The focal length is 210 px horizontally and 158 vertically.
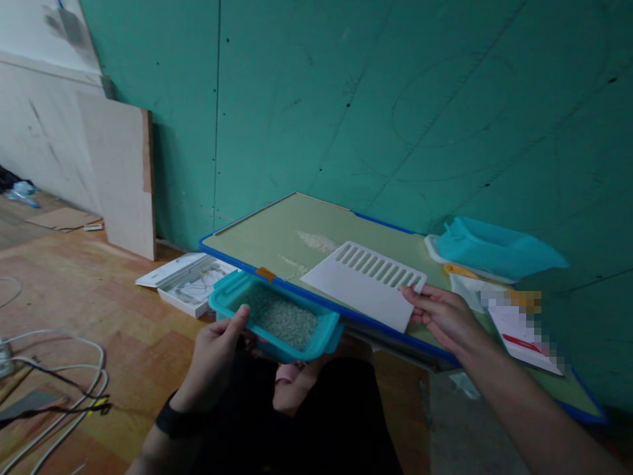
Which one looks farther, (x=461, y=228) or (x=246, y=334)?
(x=461, y=228)

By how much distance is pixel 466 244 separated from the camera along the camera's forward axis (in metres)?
0.518

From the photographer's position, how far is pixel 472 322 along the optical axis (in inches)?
11.15

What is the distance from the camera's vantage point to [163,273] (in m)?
0.939

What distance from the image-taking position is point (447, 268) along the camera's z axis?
1.723 feet

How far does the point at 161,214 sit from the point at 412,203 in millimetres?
1266

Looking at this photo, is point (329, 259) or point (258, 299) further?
point (258, 299)

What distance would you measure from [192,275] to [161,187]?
2.021 feet

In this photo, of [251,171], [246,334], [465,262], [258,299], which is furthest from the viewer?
[251,171]

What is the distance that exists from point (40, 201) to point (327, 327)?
2367 millimetres

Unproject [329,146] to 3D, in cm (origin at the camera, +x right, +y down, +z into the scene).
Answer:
(3.1, -33.9, 58.3)

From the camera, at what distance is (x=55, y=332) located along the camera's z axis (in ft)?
2.270

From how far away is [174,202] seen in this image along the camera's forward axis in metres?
0.973

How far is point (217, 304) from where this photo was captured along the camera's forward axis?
291mm

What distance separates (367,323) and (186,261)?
1.069m

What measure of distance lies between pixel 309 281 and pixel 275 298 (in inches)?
4.51

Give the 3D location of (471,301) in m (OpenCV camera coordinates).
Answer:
(0.291, 0.162, 0.444)

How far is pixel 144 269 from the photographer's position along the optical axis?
1.031 metres

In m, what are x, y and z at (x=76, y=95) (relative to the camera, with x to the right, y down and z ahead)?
(-0.910, -0.713, 0.643)

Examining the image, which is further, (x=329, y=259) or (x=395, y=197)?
(x=395, y=197)

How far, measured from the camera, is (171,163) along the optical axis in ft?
2.672

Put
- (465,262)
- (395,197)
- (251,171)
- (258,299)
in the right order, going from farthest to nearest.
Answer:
(251,171) > (395,197) > (465,262) > (258,299)

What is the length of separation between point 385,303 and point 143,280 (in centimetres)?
115.7
